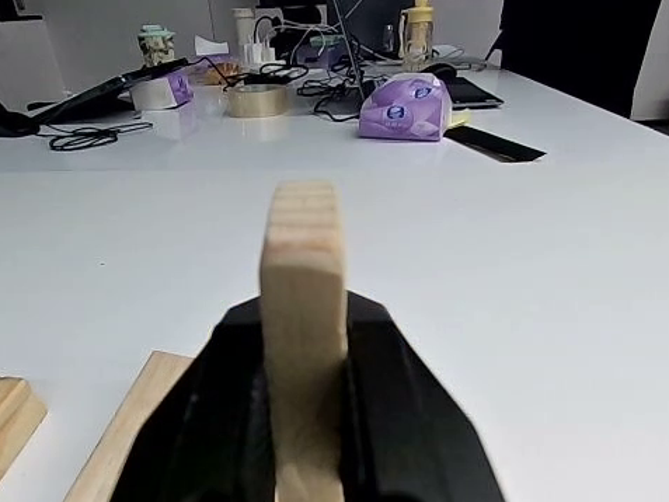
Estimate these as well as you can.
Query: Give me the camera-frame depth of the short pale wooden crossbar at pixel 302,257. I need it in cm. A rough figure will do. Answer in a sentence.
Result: The camera sees the short pale wooden crossbar at pixel 302,257 at a depth of 6 centimeters.
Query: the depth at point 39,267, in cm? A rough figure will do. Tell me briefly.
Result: The camera is separated from point 39,267 by 30 centimeters.
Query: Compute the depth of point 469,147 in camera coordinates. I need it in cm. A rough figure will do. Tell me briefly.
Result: The camera is separated from point 469,147 by 50 centimeters.
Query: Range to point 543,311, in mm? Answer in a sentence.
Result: Relative to the camera, point 543,311 sits at a depth of 234 millimeters.
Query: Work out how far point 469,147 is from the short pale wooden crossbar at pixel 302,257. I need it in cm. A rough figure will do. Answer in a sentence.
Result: The actual distance between point 469,147 and the short pale wooden crossbar at pixel 302,257 is close to 48 centimeters.
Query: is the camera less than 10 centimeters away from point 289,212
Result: yes
